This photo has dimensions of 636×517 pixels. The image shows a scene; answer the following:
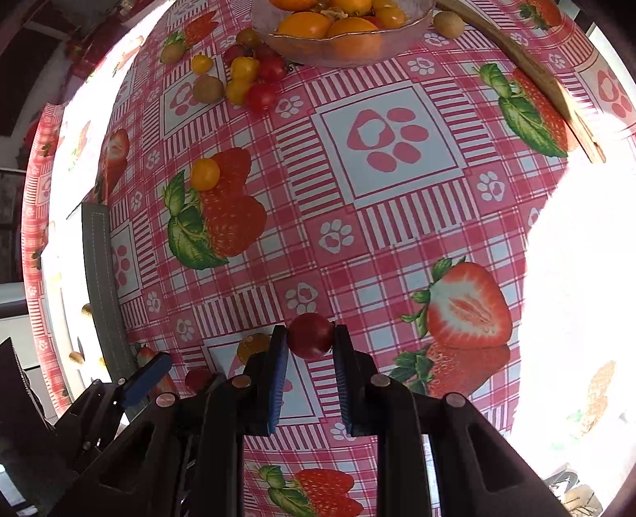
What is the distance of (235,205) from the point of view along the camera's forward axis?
0.507 ft

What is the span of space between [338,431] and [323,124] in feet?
0.649

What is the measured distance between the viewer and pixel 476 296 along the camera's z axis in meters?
0.120

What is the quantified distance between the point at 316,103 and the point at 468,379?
196mm

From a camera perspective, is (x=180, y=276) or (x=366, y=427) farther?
(x=180, y=276)

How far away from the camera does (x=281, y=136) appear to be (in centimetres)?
14.7

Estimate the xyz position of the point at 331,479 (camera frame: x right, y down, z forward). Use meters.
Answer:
(0.012, 0.168, 0.138)

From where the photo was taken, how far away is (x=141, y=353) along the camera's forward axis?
0.591 ft

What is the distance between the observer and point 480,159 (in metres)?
0.118

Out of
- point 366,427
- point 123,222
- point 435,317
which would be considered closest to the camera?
point 366,427

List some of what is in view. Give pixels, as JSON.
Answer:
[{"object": "wooden stick", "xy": [520, 60]}]

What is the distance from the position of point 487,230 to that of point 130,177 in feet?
0.956

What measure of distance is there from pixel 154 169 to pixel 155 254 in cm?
7.5

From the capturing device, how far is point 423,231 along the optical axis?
0.127 m

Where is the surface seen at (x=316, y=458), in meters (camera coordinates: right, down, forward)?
(0.001, 0.145, 0.141)

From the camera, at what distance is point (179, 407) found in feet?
0.198

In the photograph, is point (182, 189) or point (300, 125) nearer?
point (300, 125)

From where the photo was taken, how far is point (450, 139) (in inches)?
4.81
